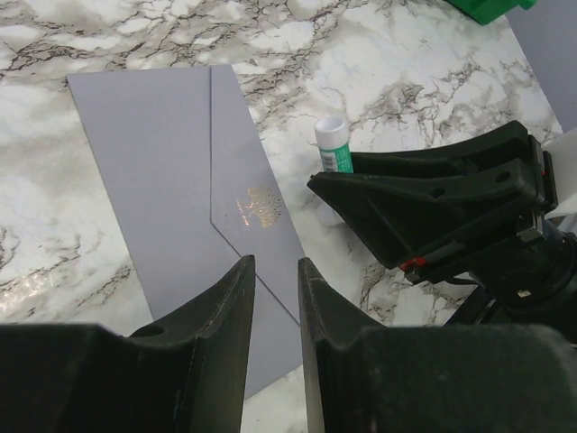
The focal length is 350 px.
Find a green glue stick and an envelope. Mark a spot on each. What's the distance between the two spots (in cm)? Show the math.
Green glue stick: pixel (331, 130), depth ~ 21.4 cm
Envelope: pixel (191, 185), depth ~ 22.8 cm
Gap across the image ~ 9.4 cm
Depth gap = 22.8 - 21.4 = 1.4 cm
Total distance = sqrt(gap across the image**2 + depth gap**2) = sqrt(9.4**2 + 1.4**2) = 9.5 cm
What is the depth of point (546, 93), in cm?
58.8
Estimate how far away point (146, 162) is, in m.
0.217
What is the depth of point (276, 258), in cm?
24.6
